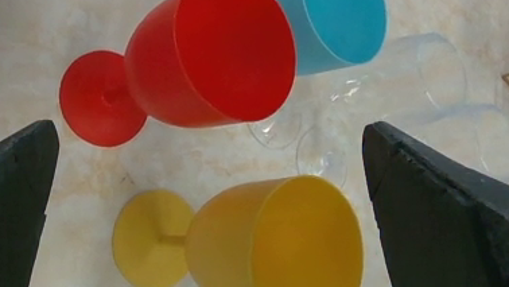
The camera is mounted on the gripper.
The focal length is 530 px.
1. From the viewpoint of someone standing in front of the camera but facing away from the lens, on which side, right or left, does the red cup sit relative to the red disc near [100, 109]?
right
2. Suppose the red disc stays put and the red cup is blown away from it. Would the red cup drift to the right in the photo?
yes
